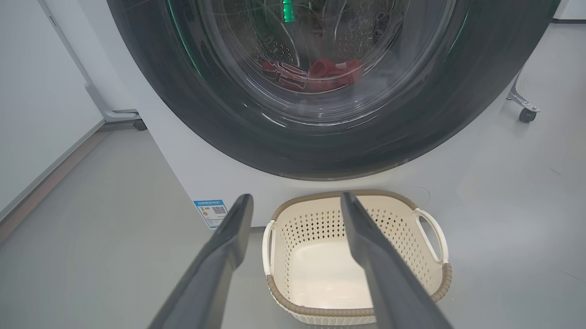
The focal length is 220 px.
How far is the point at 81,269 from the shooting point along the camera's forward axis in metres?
0.521

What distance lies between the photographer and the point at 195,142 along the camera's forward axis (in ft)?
1.244

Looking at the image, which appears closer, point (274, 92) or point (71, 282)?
point (274, 92)

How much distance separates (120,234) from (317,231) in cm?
53.2

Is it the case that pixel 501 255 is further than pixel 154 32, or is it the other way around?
pixel 501 255

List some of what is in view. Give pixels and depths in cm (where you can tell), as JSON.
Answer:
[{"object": "red clothes", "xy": [321, 72], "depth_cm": 35.9}, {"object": "castor", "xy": [526, 114], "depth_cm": 81.9}, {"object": "basket", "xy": [283, 242], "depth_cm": 46.2}, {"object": "white wall", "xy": [36, 91]}, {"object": "washing machine door", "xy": [228, 119], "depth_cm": 32.8}]

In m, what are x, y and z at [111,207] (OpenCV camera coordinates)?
(-0.556, 0.100, 0.667)

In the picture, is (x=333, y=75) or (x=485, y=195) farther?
(x=485, y=195)

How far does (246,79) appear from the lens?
33.2cm

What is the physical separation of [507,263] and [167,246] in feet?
2.556

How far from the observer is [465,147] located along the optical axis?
387mm

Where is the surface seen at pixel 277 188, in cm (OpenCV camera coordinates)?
(-3.2, 2.9, 45.5)

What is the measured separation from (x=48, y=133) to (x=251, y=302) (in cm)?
96.4

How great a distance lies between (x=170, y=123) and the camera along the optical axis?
1.162 feet

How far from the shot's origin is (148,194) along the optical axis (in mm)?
697

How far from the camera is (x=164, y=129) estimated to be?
1.188 ft

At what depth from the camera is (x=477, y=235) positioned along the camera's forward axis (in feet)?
1.665

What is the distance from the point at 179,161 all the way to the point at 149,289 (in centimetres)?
30.8
